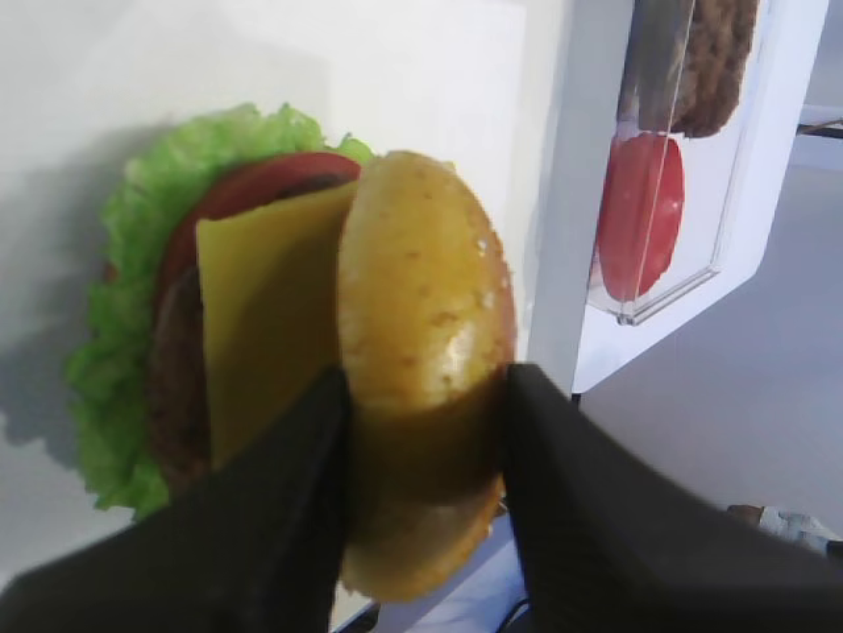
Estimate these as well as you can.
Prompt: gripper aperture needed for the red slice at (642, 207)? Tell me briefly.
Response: It measures about 38 millimetres.

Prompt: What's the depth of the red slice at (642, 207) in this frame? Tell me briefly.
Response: It's roughly 294 millimetres from the lens.

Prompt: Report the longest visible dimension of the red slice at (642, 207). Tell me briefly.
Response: Best guess, 78 millimetres.

